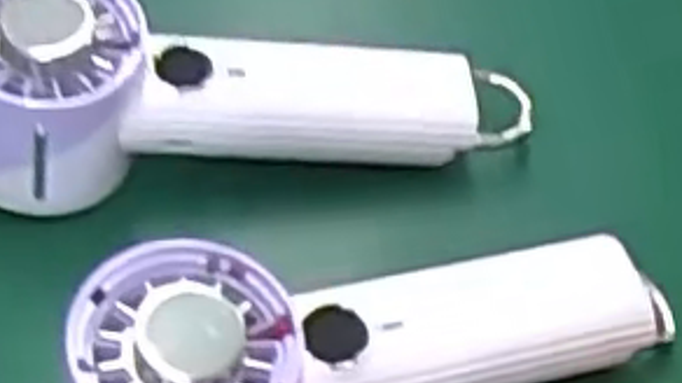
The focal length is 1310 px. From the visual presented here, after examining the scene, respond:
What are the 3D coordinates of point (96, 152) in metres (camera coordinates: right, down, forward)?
(-0.079, -0.012, 0.423)

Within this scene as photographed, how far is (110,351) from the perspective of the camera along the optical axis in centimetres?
35.5

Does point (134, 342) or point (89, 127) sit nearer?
point (134, 342)

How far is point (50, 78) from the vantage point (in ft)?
1.33

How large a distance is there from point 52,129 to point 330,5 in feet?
1.32

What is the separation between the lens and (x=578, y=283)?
410mm

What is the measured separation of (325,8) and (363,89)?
1.135 ft

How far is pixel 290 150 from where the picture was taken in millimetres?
446

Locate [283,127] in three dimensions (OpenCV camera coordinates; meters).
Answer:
(-0.019, -0.022, 0.440)

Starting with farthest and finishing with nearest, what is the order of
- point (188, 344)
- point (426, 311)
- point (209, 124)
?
point (209, 124), point (426, 311), point (188, 344)

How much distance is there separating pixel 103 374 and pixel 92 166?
0.09 metres

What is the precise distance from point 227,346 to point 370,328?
50 mm

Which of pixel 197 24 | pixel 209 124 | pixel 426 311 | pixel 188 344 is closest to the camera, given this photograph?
pixel 188 344

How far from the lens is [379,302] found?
1.294 feet

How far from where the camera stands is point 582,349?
399 millimetres

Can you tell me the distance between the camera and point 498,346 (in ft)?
1.28

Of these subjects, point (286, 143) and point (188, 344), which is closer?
point (188, 344)

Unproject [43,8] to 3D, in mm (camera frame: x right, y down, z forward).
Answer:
(-95, -58, 416)

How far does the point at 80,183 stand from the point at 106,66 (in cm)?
4.2

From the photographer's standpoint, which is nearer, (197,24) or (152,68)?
(152,68)

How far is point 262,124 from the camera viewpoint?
1.437 ft

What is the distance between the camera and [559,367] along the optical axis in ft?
1.31
